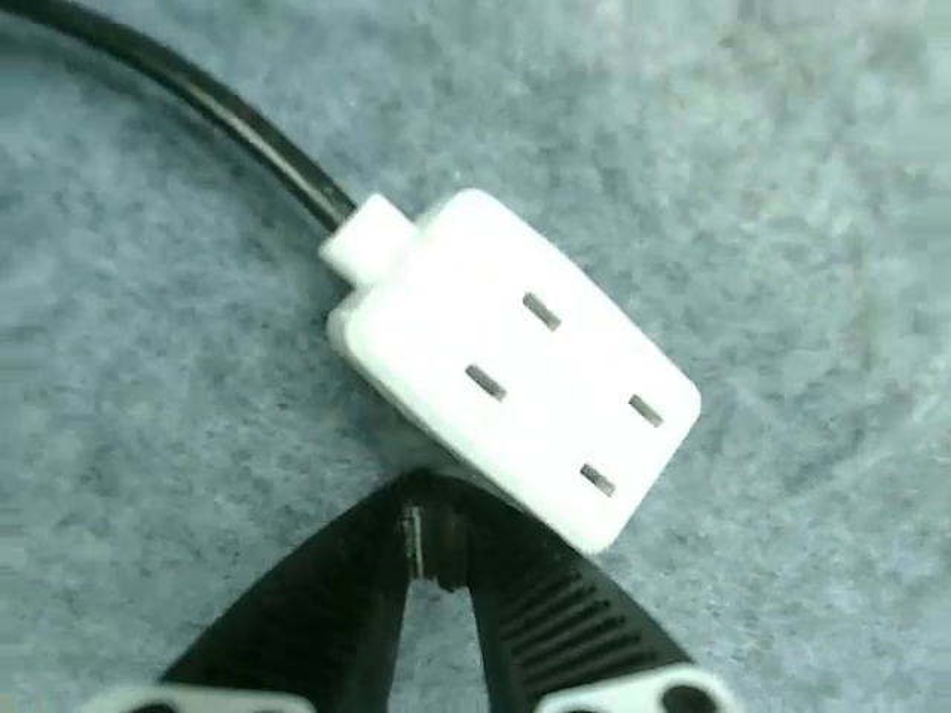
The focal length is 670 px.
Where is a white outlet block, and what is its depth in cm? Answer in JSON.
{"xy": [513, 373], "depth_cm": 8.4}
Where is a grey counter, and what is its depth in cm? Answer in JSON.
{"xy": [803, 134], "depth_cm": 9.8}
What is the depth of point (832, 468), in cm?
12.1
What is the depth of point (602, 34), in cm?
9.2
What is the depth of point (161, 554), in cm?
12.7
